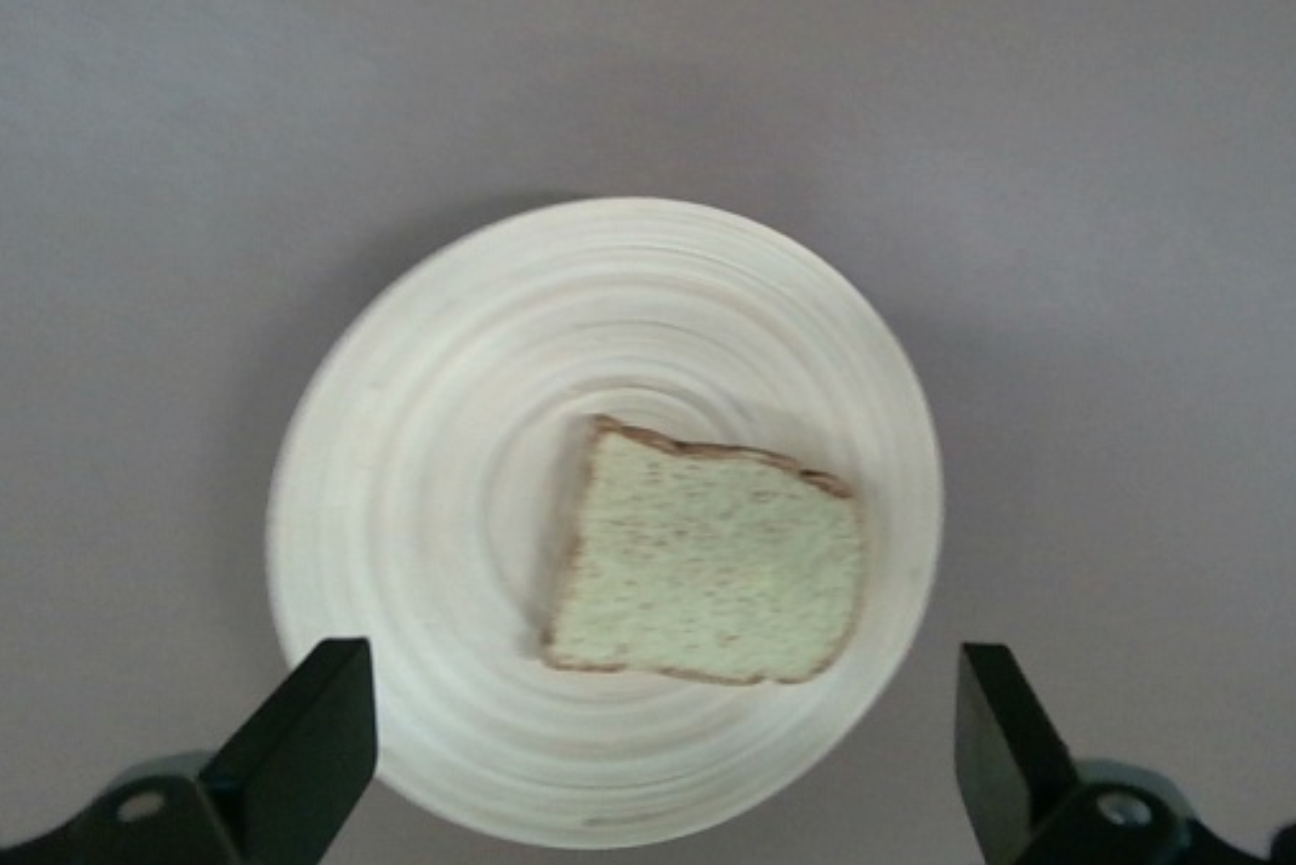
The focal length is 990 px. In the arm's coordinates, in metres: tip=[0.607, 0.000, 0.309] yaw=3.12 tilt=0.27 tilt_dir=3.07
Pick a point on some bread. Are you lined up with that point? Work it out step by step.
Bread: pixel (707, 557)
Where the gripper would land: (530, 402)
Gap right in the image ≈ 0.079 m
Gap up in the image ≈ -0.076 m
Image right, in the arm's axes = (cos(yaw), sin(yaw)) = (cos(3.12), sin(3.12)) = (-1.000, 0.022)
Image up, in the arm's axes = (-sin(yaw), cos(yaw)) = (-0.022, -1.000)
Move = gap right × image right + gap up × image up = 0.079 × (-1.000, 0.022) + (-0.076) × (-0.022, -1.000) = (-0.077, 0.078) m
Goal = tip + move = (0.607, 0.000) + (-0.077, 0.078) = (0.530, 0.078) m
Distance to move = √((-0.077)² + 0.078²) = 0.110 m
Lined up (within 0.02 m)? 0.110 ≥ 0.02, so no
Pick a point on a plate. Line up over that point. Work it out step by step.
Plate: pixel (440, 468)
Where the gripper would land: (530, 402)
Gap right in the image ≈ -0.041 m
Gap up in the image ≈ -0.027 m
Image right, in the arm's axes = (cos(yaw), sin(yaw)) = (cos(3.12), sin(3.12)) = (-1.000, 0.022)
Image up, in the arm's axes = (-sin(yaw), cos(yaw)) = (-0.022, -1.000)
Move = gap right × image right + gap up × image up = -0.041 × (-1.000, 0.022) + (-0.027) × (-0.022, -1.000) = (0.042, 0.026) m
Goal = tip + move = (0.607, 0.000) + (0.042, 0.026) = (0.649, 0.026) m
Distance to move = √(0.042² + 0.026²) = 0.049 m
Lined up already (within 0.02 m)? 0.049 ≥ 0.02, so no
